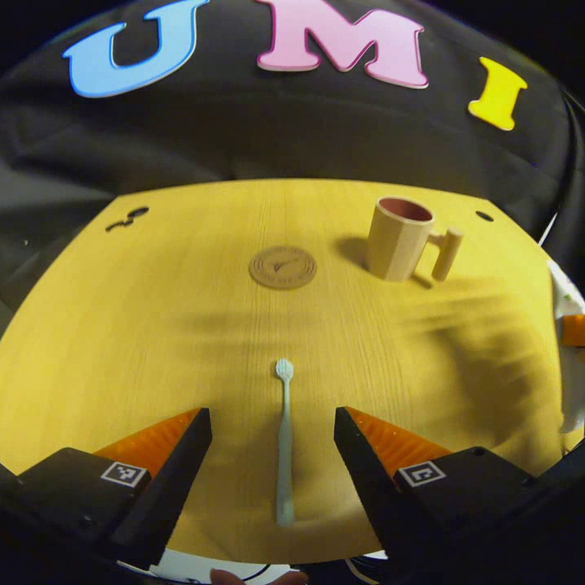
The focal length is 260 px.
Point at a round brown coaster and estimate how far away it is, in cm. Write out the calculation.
Position in the image: (283, 268)
Opposite edges: (249, 268), (316, 268)
Size in the image = 316 − 249 = 67 px
True size ≈ 9.4 cm
Depth = focal length × true size / size in the image = 260 × 9.4 / 67 = 36.5 cm
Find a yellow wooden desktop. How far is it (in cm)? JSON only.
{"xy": [144, 325], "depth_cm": 28.6}
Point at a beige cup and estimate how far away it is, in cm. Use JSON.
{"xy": [400, 239], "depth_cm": 26.9}
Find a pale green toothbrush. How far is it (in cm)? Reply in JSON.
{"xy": [283, 439], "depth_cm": 19.2}
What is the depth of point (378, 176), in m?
0.55
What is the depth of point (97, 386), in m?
0.22
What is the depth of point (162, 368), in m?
0.25
